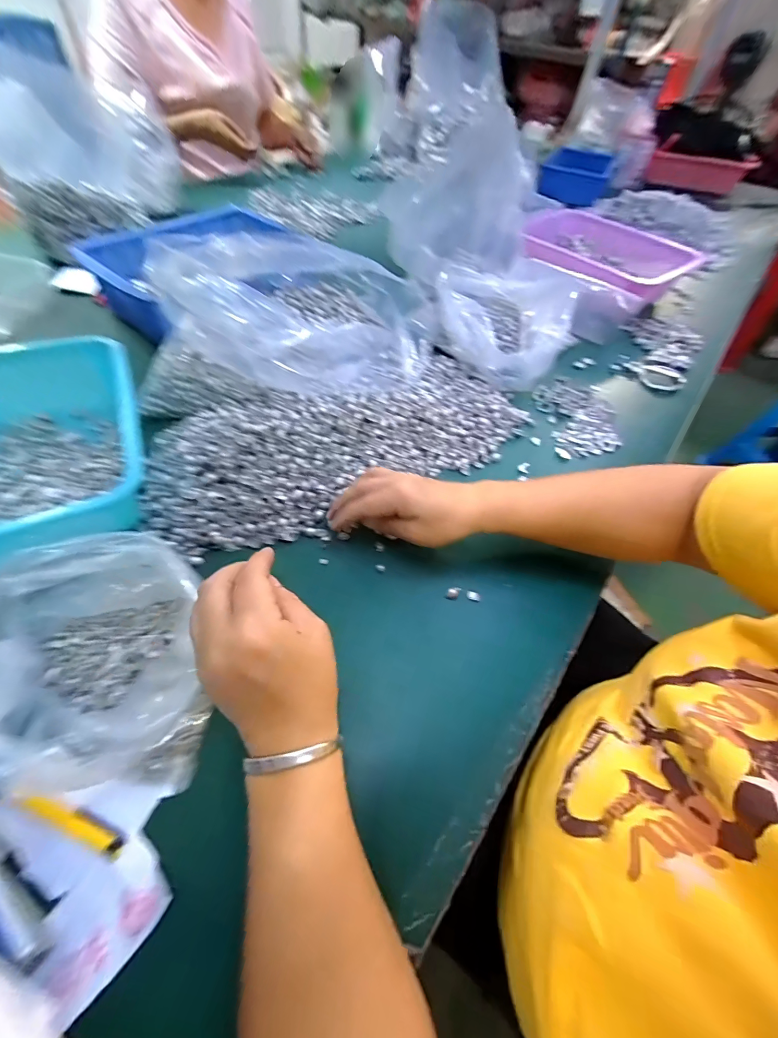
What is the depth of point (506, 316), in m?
0.521
